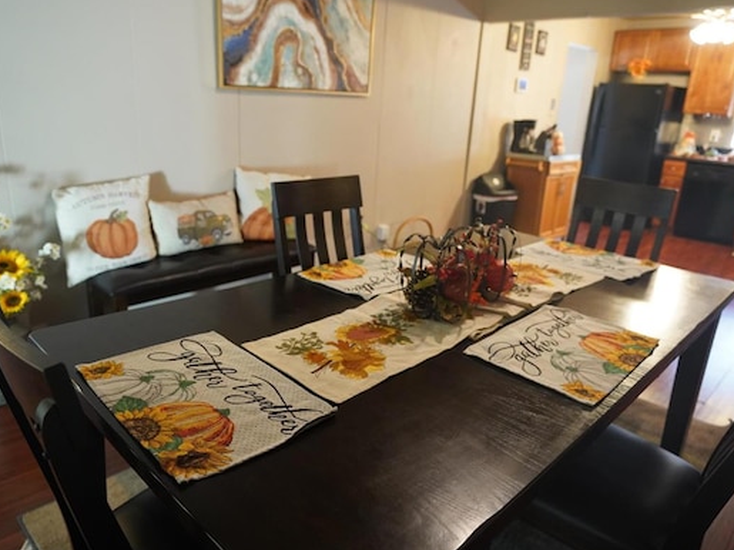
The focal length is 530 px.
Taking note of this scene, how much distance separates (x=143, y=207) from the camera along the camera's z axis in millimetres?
2469

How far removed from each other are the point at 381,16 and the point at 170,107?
5.23ft

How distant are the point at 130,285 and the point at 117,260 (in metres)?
0.22

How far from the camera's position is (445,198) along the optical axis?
452 centimetres

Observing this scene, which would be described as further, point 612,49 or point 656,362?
point 612,49

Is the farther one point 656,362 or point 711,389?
point 711,389

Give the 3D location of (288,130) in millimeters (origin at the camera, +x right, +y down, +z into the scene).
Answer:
(-466, -858, 3161)

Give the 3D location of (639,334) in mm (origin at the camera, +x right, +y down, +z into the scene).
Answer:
(682, 149, 1350)

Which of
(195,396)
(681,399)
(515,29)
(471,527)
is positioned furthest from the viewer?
(515,29)

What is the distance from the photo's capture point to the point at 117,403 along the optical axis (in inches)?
36.1

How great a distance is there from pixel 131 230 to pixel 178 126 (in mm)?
614

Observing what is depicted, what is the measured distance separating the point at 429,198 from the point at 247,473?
3.74 metres

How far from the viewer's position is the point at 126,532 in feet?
3.32

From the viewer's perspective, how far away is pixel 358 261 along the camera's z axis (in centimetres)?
184

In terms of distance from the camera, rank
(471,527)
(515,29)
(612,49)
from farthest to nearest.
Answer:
1. (612,49)
2. (515,29)
3. (471,527)

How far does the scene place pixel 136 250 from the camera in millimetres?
2412

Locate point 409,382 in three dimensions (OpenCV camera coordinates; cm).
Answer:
(9, 22, 107)

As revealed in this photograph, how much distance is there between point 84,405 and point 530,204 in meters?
4.46

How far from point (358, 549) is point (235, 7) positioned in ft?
8.91

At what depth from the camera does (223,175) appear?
2.90 metres

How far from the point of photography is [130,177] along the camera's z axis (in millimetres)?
2511

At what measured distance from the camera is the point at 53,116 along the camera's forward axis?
227 cm
